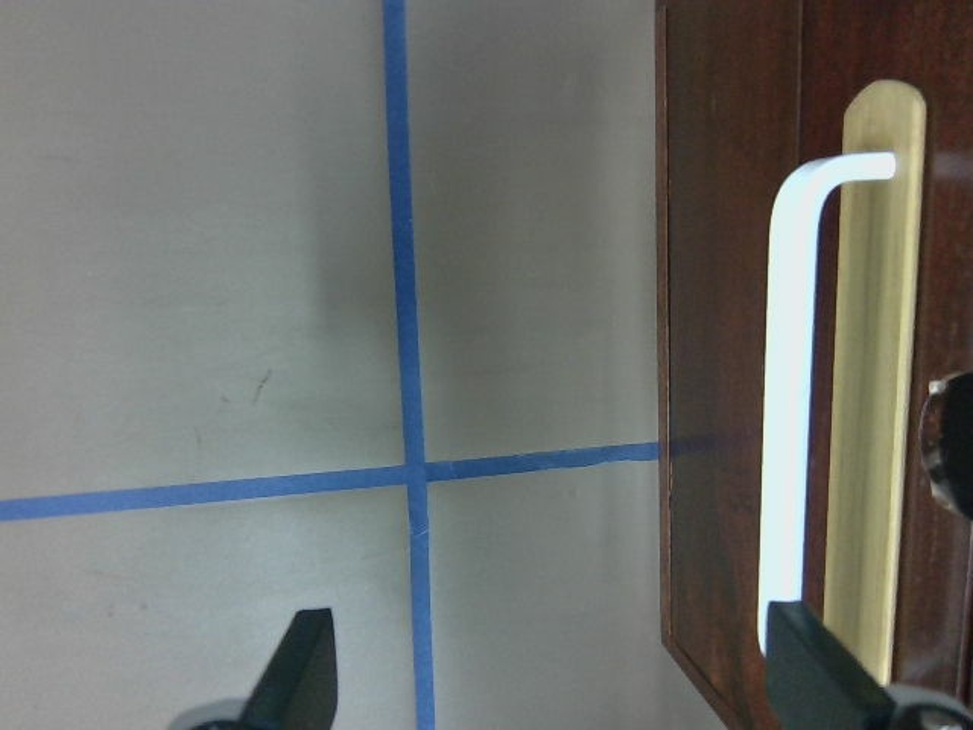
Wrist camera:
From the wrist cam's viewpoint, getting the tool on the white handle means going up.
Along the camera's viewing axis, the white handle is 20.1 centimetres out.
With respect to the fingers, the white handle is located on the right.
